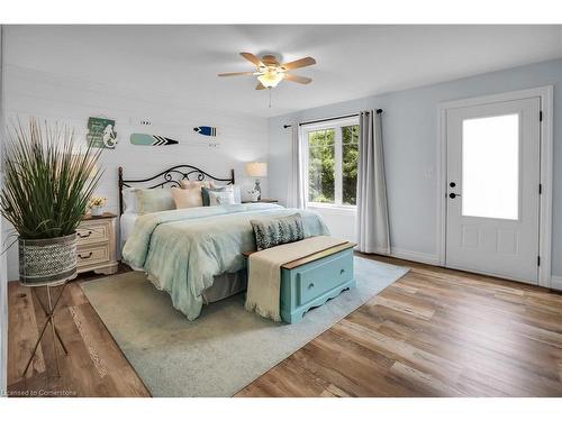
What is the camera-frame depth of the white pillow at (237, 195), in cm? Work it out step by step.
Opposite edges: (235, 184), (238, 204)
Physical size across the line of sight ≈ 32.9 cm
Size in the image = √((238 − 235)² + (204 − 184)²) = 20 px
Focal length ≈ 290 px
Depth = focal length × physical size / size in the image = 290 × 32.9 / 20 = 477.1 cm
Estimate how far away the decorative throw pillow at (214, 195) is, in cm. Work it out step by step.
Opposite edges: (200, 192), (224, 192)
Physical size across the line of sight ≈ 33.7 cm
Size in the image = 224 − 200 = 24 px
Depth = focal length × physical size / size in the image = 290 × 33.7 / 24 = 407.2 cm
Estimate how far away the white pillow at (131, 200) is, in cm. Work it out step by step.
Opposite edges: (130, 187), (130, 212)
Physical size across the line of sight ≈ 33.5 cm
Size in the image = 212 − 187 = 25 px
Depth = focal length × physical size / size in the image = 290 × 33.5 / 25 = 388.6 cm
